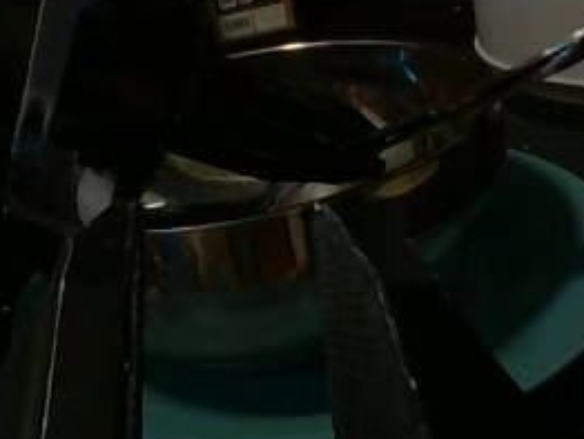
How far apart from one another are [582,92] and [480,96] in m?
0.217

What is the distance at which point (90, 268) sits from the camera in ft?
0.284

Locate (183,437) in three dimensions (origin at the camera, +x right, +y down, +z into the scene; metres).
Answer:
(-0.029, 0.057, 0.246)

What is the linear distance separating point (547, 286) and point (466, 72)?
70 millimetres

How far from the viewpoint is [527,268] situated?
30.0 cm

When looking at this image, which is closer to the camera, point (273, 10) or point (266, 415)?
point (266, 415)

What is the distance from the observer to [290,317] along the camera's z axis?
0.232 m

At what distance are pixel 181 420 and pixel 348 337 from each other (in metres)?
0.168

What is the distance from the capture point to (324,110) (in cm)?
28.8

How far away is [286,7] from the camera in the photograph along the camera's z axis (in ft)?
2.183

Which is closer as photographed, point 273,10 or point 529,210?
point 529,210

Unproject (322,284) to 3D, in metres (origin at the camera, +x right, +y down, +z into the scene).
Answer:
(0.003, 0.007, 0.108)

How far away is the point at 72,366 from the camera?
0.075 metres

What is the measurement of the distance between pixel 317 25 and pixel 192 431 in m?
0.494

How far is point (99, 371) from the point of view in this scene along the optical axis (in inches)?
2.96

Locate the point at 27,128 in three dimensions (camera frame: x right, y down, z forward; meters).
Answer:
(-0.072, -0.025, 0.239)

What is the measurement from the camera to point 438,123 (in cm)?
25.3

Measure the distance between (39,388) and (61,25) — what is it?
0.510 ft

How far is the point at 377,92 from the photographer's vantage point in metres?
0.319

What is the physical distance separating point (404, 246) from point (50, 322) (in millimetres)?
36
